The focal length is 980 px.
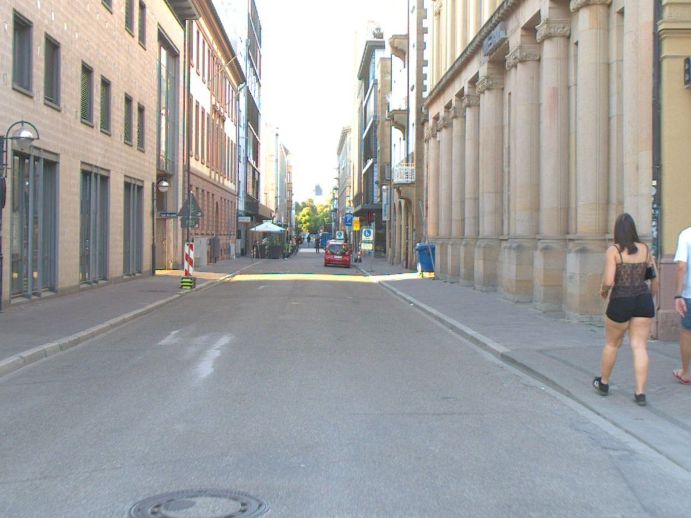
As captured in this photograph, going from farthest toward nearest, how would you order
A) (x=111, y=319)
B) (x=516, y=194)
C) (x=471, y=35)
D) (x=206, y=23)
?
(x=206, y=23)
(x=471, y=35)
(x=516, y=194)
(x=111, y=319)

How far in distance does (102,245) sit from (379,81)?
125 ft

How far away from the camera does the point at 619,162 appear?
17.6 m

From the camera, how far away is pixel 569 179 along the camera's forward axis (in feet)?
67.7

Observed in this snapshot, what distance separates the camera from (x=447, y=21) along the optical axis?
37.7 meters

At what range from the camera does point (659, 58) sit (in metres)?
14.0

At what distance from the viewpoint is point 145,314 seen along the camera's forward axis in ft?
67.4

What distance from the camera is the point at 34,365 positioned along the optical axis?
12.5 m

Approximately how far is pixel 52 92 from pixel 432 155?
812 inches

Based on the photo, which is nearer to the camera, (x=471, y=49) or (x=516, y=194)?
(x=516, y=194)

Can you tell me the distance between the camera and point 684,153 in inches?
549

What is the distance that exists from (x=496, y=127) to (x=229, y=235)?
44.4 metres

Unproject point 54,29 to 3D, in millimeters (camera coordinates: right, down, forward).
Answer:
(-7038, -5292, 23554)

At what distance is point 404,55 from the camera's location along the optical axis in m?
54.6

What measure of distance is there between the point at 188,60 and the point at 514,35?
26550 mm

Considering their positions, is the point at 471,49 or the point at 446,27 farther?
the point at 446,27

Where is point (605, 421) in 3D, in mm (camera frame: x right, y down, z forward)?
(2085, 1241, 7851)

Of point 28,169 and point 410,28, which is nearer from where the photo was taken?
point 28,169

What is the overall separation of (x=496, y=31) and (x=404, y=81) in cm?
3069

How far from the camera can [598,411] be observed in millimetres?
8441

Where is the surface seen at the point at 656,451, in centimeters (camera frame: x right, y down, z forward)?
(220, 130, 692)

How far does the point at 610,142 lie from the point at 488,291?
28.5 feet

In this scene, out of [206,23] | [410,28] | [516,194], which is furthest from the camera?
[206,23]
